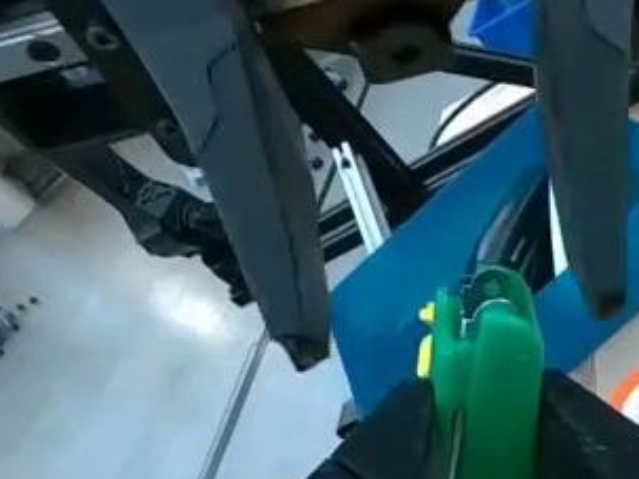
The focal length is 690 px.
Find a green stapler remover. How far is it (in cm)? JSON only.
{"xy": [486, 401], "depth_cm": 9.2}
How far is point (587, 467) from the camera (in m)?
0.076
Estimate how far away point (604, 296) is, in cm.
9.9
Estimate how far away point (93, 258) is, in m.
4.971
